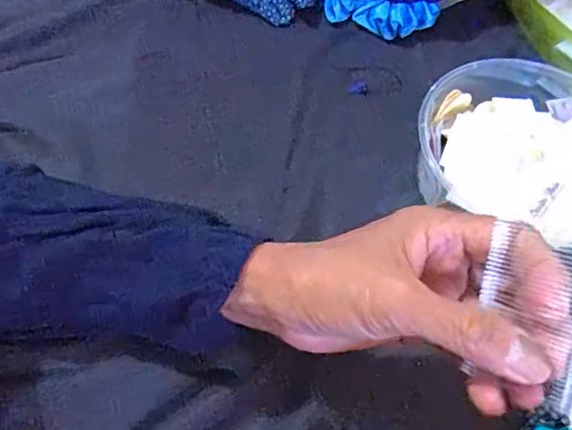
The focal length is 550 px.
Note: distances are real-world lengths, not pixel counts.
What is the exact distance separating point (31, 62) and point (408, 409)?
38.1 centimetres

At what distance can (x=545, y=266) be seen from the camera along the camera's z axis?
235mm

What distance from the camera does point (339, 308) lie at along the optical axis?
24.0cm

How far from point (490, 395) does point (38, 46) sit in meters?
0.417

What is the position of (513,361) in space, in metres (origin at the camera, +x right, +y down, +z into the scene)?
(0.087, 0.056, 0.224)

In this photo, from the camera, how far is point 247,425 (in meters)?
0.311

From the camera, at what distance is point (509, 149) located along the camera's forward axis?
0.385m

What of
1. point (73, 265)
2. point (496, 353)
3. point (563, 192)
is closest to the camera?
point (496, 353)

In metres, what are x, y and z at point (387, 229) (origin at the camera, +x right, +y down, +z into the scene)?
(0.045, 0.006, 0.258)

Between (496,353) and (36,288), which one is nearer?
(496,353)

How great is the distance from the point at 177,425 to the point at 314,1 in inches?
14.38

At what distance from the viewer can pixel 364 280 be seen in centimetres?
23.8

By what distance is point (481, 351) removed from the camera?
224mm

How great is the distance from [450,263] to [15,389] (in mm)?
249

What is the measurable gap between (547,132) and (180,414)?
0.304m

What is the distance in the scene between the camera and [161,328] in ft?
1.047

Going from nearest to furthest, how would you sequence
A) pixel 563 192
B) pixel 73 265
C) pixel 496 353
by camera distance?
pixel 496 353 → pixel 73 265 → pixel 563 192

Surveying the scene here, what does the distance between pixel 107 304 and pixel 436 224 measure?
0.186m

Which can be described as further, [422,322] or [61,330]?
[61,330]

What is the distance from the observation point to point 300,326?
256 millimetres

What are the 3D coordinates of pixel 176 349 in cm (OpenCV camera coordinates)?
(-6.5, 7.9, 32.1)

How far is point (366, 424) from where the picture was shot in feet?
1.050
